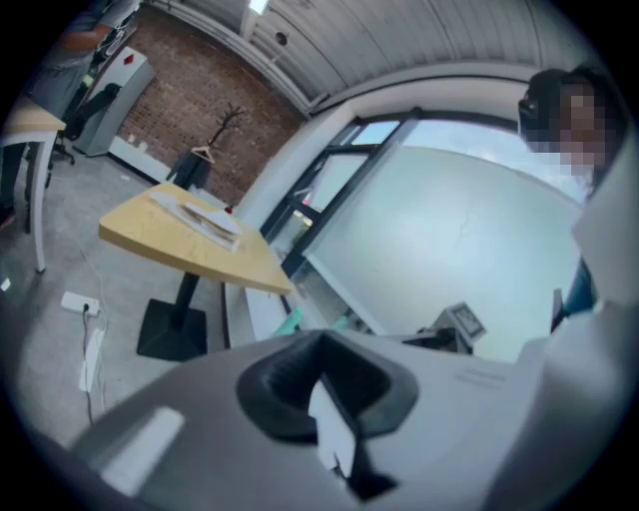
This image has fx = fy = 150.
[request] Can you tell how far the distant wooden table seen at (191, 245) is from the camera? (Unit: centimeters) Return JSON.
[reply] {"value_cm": 34.9}
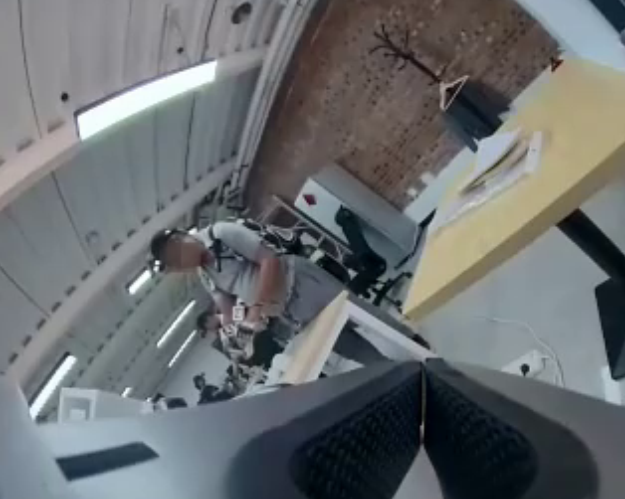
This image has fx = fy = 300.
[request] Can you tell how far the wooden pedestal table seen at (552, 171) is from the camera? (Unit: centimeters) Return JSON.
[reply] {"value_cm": 34.5}
